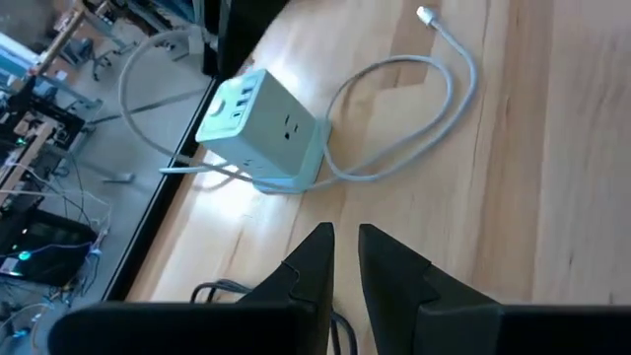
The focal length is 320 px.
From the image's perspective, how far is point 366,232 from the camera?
0.097 m

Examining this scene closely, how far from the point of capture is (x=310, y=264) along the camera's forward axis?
0.237ft

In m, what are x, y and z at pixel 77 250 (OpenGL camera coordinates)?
(-1.880, -0.557, -2.475)

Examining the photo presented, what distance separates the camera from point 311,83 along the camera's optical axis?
1.202ft

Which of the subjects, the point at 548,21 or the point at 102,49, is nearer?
the point at 548,21

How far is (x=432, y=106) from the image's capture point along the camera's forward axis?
254mm

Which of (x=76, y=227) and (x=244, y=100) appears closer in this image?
(x=244, y=100)

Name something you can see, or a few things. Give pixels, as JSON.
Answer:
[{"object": "white cable", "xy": [449, 92]}]

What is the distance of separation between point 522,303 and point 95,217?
126.29 inches

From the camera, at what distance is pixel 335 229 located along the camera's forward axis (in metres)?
0.255

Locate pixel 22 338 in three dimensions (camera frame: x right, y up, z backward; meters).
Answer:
(-2.384, -1.283, -2.562)

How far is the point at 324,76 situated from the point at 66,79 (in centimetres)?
530.0

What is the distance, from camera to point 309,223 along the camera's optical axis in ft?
0.898

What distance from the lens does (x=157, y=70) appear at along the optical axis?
376.4cm

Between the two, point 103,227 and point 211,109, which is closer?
point 211,109

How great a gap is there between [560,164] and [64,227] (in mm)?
3070

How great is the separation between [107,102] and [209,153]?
453.8 cm

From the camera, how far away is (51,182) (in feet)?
8.986
